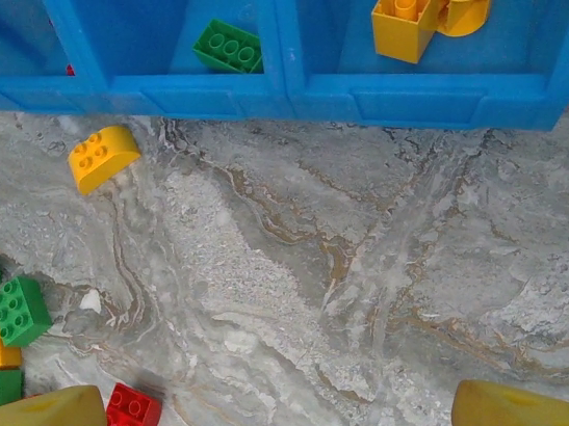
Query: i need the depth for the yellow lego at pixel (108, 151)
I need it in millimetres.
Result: 334 mm
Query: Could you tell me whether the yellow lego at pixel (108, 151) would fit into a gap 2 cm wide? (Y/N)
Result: N
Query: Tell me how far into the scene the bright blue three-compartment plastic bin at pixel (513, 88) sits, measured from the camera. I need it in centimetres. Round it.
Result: 21 cm
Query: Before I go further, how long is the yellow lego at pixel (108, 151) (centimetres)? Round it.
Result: 6 cm
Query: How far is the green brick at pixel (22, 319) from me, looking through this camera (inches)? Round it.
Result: 12 in
